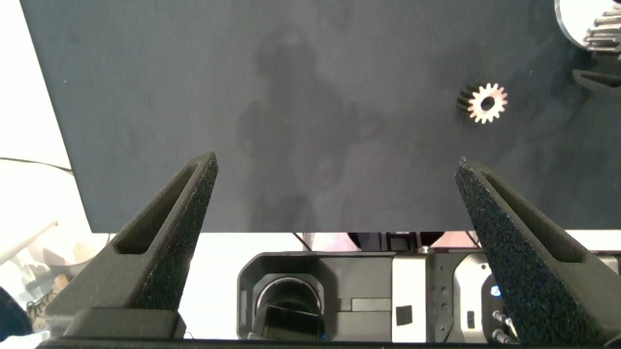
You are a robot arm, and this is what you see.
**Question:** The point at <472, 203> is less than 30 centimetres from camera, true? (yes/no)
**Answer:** yes

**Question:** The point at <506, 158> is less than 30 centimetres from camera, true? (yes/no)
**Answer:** no

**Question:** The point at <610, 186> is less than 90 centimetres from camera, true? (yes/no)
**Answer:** yes

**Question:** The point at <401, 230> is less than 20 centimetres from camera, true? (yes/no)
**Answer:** no

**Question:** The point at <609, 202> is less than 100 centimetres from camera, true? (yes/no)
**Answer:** yes

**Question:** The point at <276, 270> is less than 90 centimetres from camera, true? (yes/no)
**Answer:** yes

